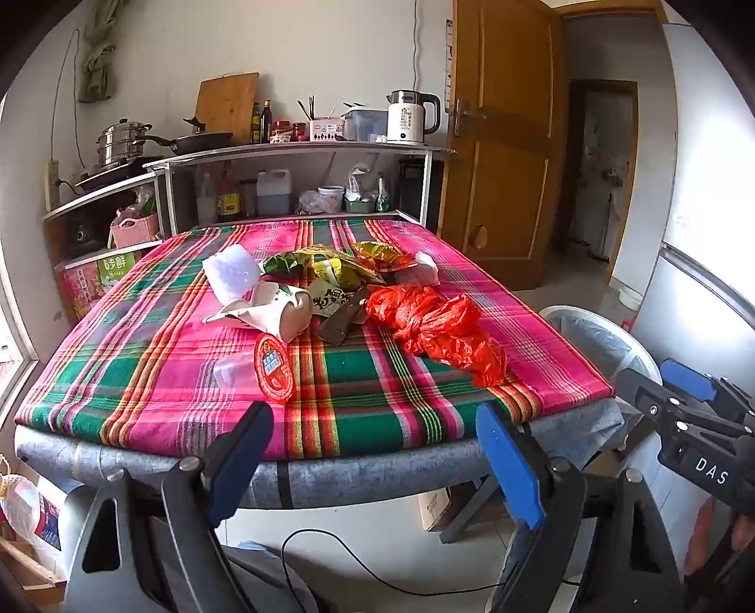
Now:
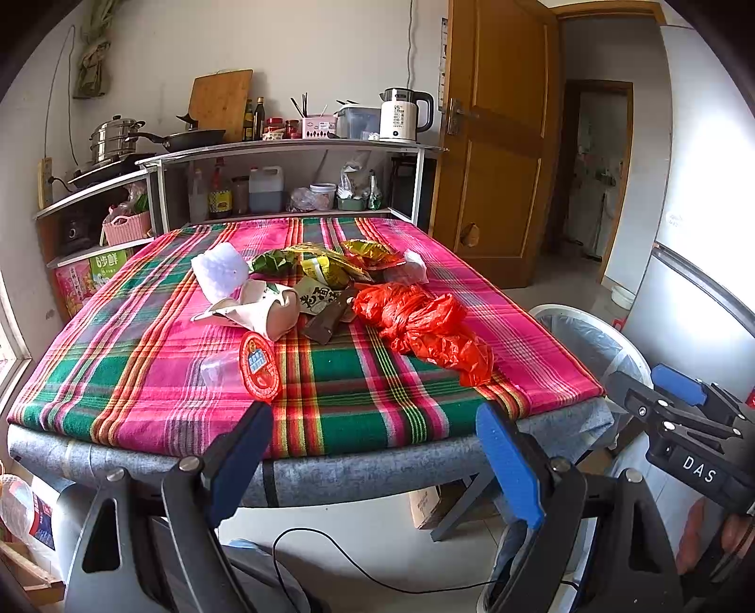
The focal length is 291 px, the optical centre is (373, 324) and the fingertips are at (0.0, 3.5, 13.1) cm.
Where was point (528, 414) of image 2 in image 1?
[540, 415]
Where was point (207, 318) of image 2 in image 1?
[219, 320]
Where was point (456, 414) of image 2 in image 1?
[470, 415]
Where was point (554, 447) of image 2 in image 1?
[565, 448]
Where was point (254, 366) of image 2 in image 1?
[268, 368]
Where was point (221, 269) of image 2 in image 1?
[232, 271]
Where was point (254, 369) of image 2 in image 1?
[268, 371]
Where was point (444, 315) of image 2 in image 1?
[459, 316]
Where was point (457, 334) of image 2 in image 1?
[471, 335]
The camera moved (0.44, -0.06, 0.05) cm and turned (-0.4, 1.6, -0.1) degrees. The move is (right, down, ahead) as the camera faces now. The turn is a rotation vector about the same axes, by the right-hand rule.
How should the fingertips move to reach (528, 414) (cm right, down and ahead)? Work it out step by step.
Same point in image 1: (540, 415)
Lens distortion: too large to triangulate
Depth ≈ 18.2 cm
Right of the camera ≈ 11.2 cm
Down from the camera ≈ 6.5 cm
Offset = (right, down, depth) − fingertips = (11.2, 6.5, 18.2) − (0.0, 3.5, 13.1) = (11.2, 3.0, 5.1) cm
Between the fingers? no
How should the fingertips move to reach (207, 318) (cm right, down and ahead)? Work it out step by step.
Same point in image 1: (219, 320)
Lens distortion: too large to triangulate
Depth ≈ 22.3 cm
Right of the camera ≈ -14.3 cm
Down from the camera ≈ -0.5 cm
Offset = (right, down, depth) − fingertips = (-14.3, -0.5, 22.3) − (0.0, 3.5, 13.1) = (-14.3, -4.0, 9.2) cm
Between the fingers? no
